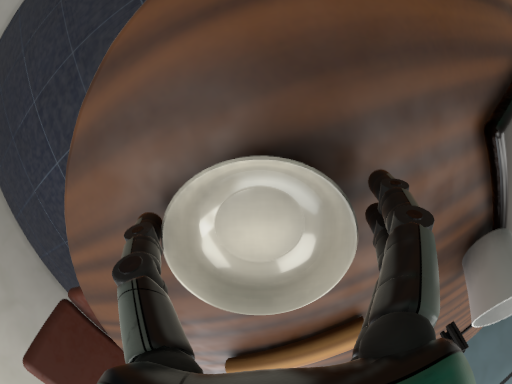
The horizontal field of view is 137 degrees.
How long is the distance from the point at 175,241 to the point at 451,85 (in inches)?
9.77

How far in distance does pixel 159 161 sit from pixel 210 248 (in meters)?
0.074

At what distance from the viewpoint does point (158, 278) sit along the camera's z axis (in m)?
0.081

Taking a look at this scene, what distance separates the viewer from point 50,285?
3.945 feet

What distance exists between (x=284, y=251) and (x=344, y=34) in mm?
162

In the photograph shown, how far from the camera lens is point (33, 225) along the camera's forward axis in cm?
105.4

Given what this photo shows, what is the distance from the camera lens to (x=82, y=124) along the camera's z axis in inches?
4.93

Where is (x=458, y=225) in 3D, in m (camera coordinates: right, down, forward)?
(0.231, 0.038, 0.163)

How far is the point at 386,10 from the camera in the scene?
9.2 centimetres

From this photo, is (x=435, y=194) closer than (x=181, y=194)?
No

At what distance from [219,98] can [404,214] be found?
0.118m

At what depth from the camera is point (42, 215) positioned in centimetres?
101.0

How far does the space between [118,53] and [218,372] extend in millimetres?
466

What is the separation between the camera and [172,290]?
0.191 metres

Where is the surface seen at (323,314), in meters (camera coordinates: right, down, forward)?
(0.077, 0.139, 0.206)

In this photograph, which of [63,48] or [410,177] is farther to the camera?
[63,48]

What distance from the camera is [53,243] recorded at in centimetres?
110.8

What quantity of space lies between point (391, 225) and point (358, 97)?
3.59 inches

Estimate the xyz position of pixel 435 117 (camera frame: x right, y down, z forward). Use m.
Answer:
(0.145, -0.060, 0.122)

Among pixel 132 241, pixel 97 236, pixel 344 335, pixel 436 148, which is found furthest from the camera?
pixel 344 335

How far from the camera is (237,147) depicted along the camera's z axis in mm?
135

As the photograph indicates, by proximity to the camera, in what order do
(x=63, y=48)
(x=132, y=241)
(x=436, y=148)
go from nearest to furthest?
(x=132, y=241) → (x=436, y=148) → (x=63, y=48)
